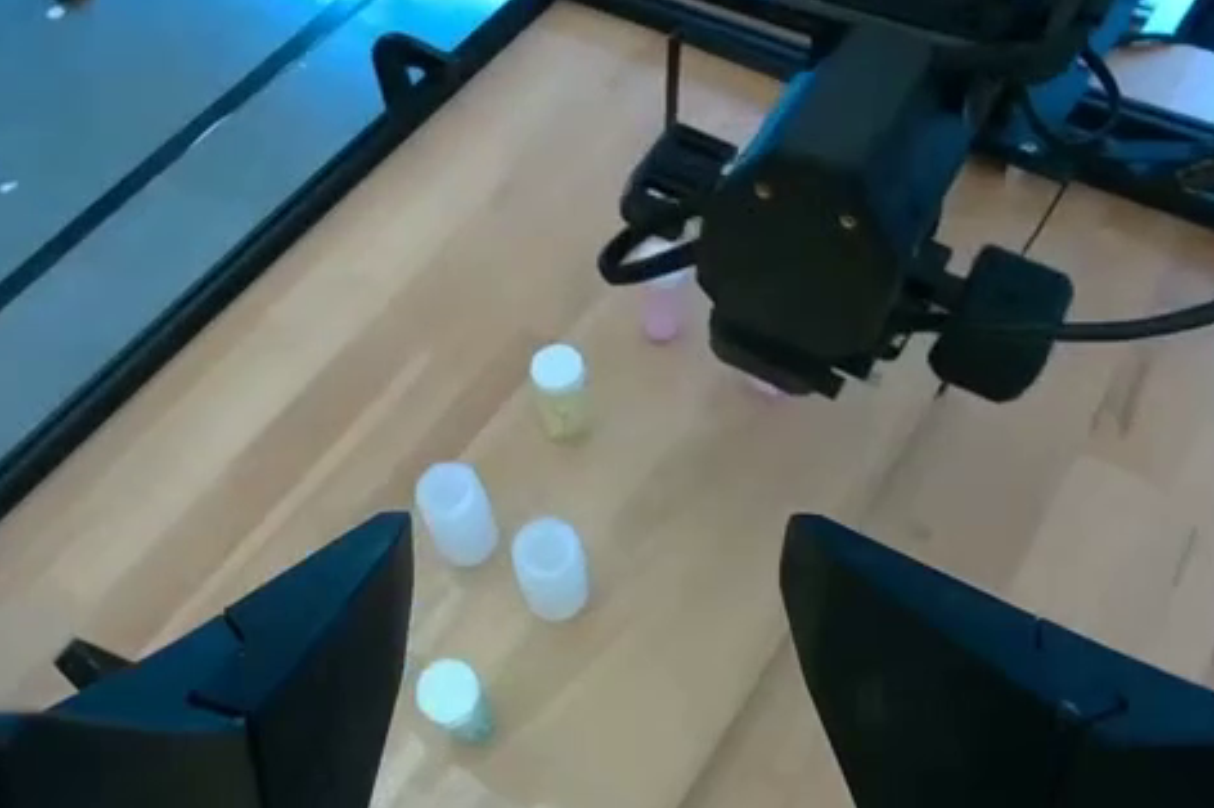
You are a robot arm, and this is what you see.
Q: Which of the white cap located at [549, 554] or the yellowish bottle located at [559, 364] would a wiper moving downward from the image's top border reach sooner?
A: the yellowish bottle
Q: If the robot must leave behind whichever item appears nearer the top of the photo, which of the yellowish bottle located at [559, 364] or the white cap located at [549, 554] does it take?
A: the white cap
